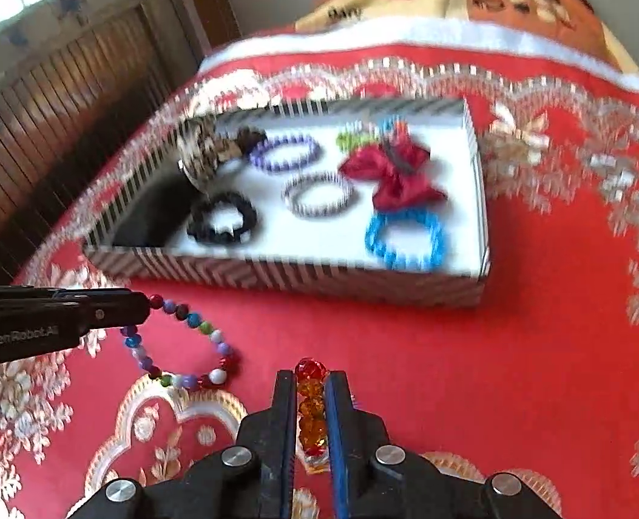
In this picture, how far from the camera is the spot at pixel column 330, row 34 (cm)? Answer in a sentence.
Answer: The depth of the spot at pixel column 330, row 34 is 47.2 cm.
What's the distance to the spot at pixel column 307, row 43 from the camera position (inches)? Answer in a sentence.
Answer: The spot at pixel column 307, row 43 appears at a camera distance of 18.8 in.
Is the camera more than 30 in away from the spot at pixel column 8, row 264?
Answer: No.
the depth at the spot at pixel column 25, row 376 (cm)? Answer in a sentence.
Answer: In camera coordinates, the spot at pixel column 25, row 376 has a depth of 25.2 cm.
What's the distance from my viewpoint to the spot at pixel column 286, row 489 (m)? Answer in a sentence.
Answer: The distance from the camera to the spot at pixel column 286, row 489 is 0.068 m.
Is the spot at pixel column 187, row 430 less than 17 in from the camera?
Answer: Yes.
